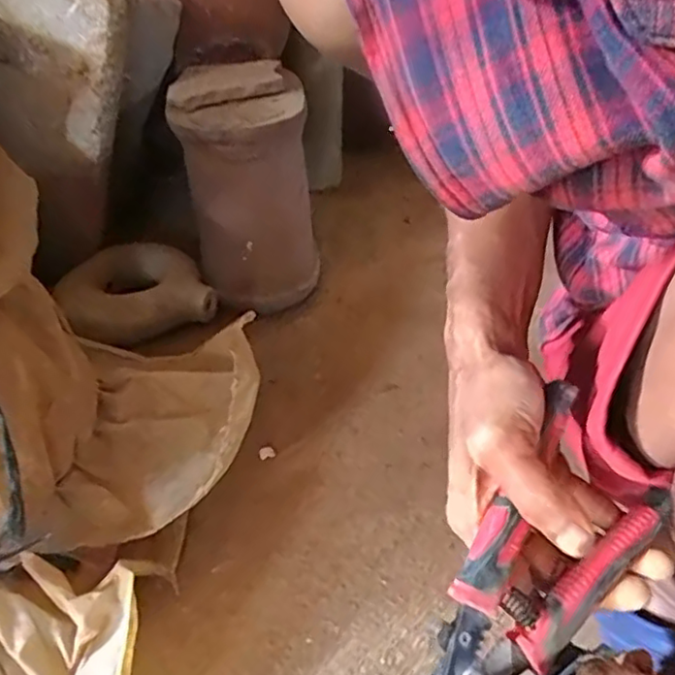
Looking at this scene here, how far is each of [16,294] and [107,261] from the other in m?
0.409

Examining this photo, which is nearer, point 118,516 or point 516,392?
point 516,392

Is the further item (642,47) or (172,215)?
(172,215)

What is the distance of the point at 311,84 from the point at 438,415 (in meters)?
0.593

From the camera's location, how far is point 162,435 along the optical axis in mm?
554

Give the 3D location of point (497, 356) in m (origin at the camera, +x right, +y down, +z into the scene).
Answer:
(0.084, 0.010, 0.333)

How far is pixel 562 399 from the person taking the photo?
13.12 inches

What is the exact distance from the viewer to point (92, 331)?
774mm

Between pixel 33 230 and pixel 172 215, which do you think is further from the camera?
pixel 172 215

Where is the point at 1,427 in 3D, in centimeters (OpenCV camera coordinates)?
(-21.0, 5.6, 39.5)

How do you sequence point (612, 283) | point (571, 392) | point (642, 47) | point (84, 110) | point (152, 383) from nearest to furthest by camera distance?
1. point (642, 47)
2. point (571, 392)
3. point (612, 283)
4. point (152, 383)
5. point (84, 110)

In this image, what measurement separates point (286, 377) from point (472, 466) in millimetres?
423

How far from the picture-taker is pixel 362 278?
877 millimetres

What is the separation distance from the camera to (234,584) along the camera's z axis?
1.713ft

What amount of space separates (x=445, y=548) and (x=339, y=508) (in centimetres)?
9.9

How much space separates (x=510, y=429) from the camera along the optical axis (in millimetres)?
300

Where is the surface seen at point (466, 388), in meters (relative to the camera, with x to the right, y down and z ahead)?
(0.067, 0.027, 0.331)

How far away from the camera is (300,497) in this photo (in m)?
0.590

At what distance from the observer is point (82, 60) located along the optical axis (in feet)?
2.259

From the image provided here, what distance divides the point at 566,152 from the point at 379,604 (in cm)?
40.1

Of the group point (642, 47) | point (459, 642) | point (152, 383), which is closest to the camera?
point (642, 47)

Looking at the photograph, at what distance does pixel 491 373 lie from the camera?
0.327 meters

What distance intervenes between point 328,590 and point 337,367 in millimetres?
286
